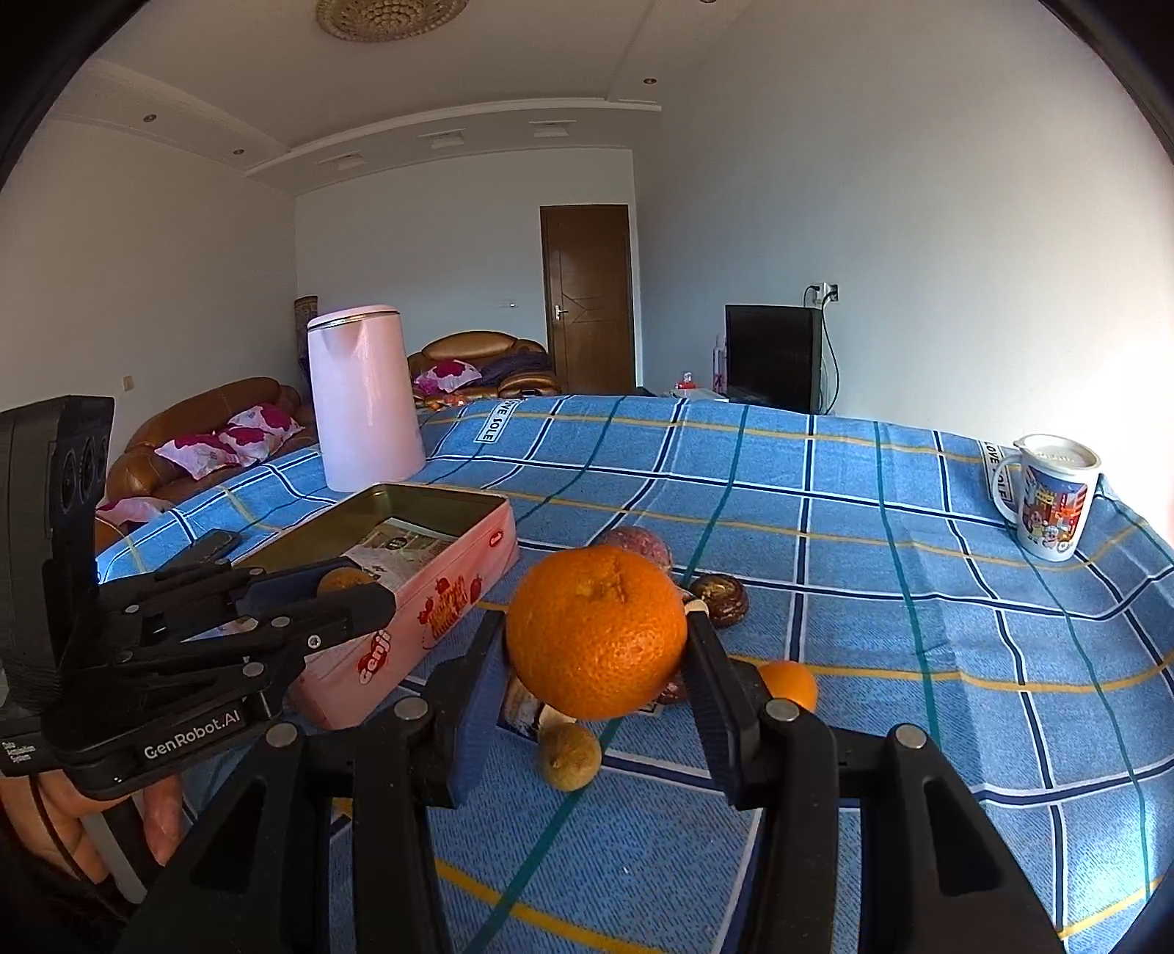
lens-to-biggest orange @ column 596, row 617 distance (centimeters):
9.7
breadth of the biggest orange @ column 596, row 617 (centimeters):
4.2
